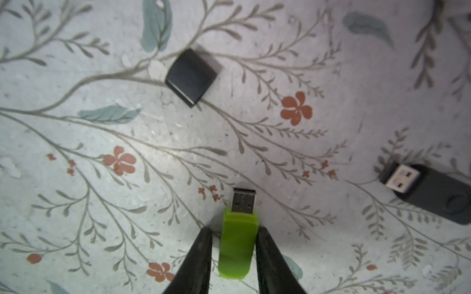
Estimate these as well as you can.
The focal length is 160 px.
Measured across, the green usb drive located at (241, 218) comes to 1.9 centimeters.
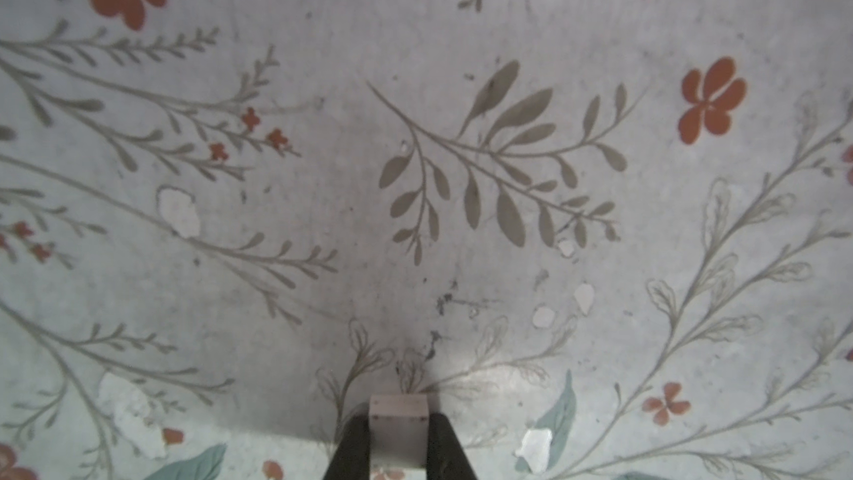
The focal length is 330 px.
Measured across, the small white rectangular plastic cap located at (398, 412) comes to 1.6 centimeters.
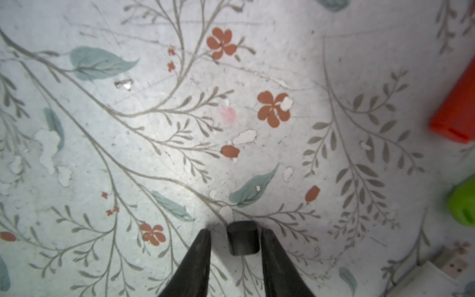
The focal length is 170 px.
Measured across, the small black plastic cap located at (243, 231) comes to 1.7 centimeters.
